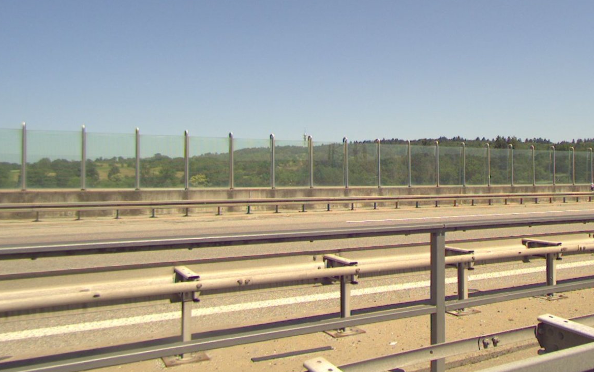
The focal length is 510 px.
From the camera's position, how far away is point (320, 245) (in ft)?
36.2

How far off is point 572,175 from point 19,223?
1269 inches

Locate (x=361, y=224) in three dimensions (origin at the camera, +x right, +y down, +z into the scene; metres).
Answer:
(2.06, 1.17, 16.10)

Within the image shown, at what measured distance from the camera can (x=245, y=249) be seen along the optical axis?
10.5 metres

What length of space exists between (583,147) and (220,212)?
26.9 meters

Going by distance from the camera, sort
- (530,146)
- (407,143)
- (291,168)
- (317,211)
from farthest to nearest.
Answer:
(291,168) > (530,146) > (407,143) > (317,211)

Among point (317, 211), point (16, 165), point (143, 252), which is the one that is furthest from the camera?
point (317, 211)

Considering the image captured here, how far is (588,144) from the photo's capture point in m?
34.2

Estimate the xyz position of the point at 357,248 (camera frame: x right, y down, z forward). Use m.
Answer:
(1.27, 1.24, 10.45)

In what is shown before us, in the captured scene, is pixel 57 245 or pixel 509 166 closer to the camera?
pixel 57 245

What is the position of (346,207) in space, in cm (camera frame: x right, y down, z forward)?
(242, 99, 2455)

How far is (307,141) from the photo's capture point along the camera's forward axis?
84.2 feet

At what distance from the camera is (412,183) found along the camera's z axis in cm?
2805

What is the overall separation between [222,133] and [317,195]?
5.19 metres

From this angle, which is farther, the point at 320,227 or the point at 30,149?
the point at 30,149

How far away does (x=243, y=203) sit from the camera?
2408 cm

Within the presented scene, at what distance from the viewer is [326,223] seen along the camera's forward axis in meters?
16.6

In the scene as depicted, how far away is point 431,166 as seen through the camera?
2894 centimetres

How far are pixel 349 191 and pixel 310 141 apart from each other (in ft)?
10.8

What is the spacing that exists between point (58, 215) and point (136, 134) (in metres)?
4.23

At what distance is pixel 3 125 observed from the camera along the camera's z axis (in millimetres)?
20559

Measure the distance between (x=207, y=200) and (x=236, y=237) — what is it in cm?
932

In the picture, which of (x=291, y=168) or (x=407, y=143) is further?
(x=291, y=168)
